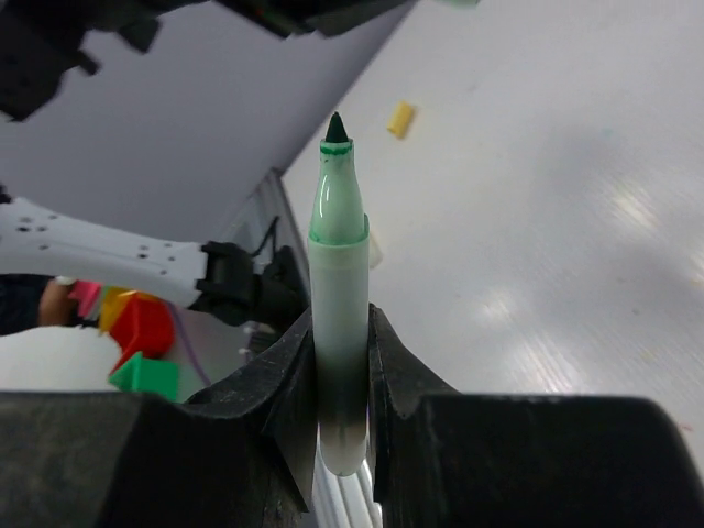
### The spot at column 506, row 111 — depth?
0.442 m

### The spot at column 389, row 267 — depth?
0.498 m

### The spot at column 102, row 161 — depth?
0.679 m

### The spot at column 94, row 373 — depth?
2.315 m

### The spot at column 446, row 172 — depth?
0.478 m

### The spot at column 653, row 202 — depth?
0.317 m

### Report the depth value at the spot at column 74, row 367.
2.276 m

